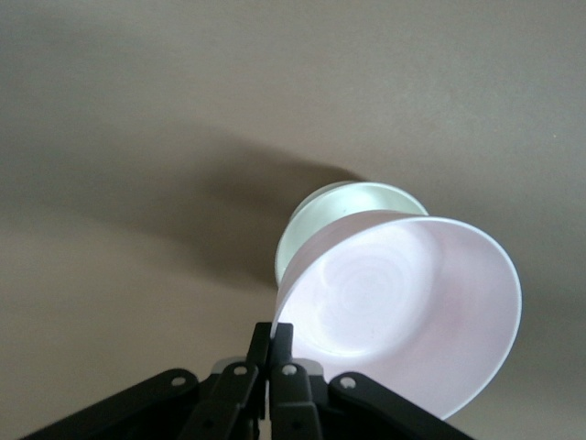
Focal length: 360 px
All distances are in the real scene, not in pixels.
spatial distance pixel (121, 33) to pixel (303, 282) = 19.1 cm
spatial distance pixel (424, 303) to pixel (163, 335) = 21.6 cm
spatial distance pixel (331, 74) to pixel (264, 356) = 19.3 cm
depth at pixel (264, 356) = 13.1 cm
